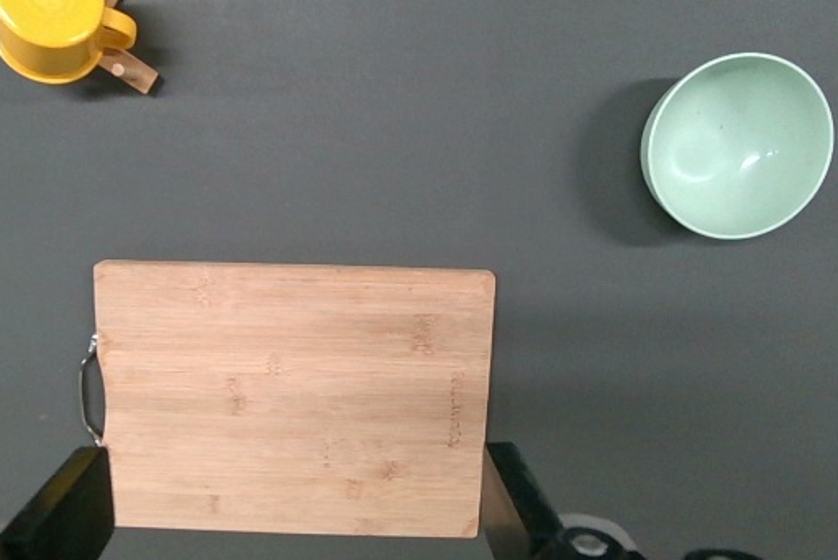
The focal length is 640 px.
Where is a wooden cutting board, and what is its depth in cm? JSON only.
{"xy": [286, 398], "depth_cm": 53.8}
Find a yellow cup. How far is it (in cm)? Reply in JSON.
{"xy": [51, 23], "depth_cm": 40.0}
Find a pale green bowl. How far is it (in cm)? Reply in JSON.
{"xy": [737, 143], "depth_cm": 50.2}
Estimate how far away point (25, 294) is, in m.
0.538
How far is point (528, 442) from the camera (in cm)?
55.2
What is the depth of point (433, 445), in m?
0.542
